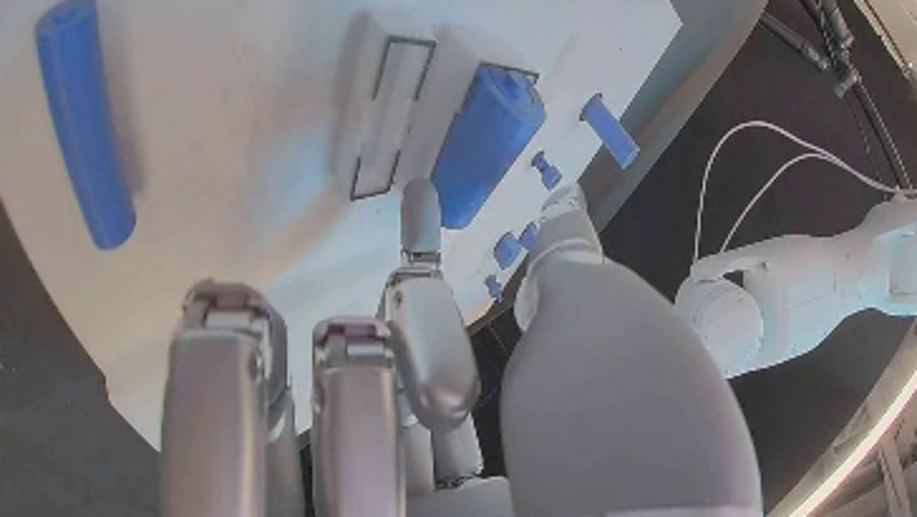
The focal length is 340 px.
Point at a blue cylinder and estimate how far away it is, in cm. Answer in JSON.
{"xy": [500, 114], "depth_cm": 11.7}
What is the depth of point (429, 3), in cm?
9.7
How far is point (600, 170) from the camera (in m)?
0.377
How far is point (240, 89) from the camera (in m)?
0.074
